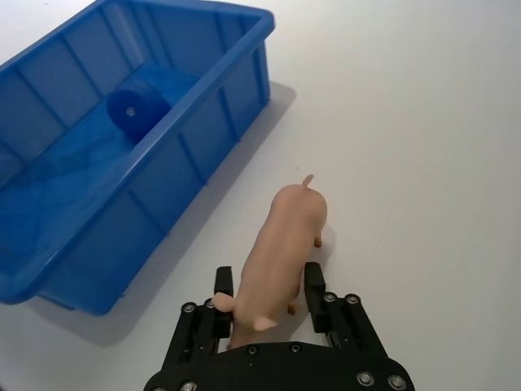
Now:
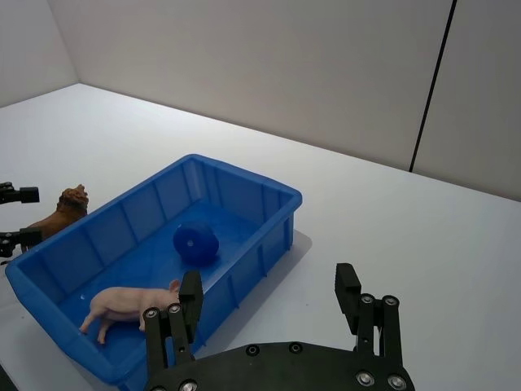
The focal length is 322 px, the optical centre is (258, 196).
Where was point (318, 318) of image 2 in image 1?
[314, 181]
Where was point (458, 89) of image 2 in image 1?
out of view
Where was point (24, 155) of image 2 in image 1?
out of view
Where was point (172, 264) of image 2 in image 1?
[115, 146]
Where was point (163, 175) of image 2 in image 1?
[74, 25]
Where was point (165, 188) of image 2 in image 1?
[85, 46]
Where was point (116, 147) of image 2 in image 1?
[25, 21]
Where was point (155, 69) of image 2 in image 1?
out of view
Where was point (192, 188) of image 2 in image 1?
[127, 47]
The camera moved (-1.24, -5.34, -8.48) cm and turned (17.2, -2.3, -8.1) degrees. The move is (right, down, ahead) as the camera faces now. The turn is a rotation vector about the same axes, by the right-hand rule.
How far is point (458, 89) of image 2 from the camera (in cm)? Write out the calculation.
In image 1: out of view, so can't triangulate
Estimated depth ≈ 40.3 cm
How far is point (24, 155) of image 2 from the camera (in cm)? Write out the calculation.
In image 1: out of view, so can't triangulate
Estimated depth ≈ 61.4 cm
